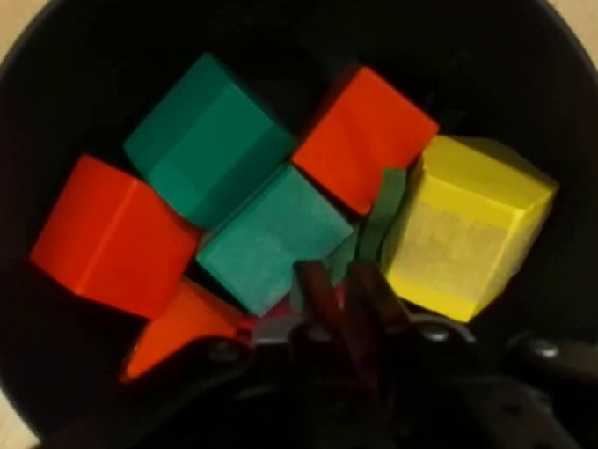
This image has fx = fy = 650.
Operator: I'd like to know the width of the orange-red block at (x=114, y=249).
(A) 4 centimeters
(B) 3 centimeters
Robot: A
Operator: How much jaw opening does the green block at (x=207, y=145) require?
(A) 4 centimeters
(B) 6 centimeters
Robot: A
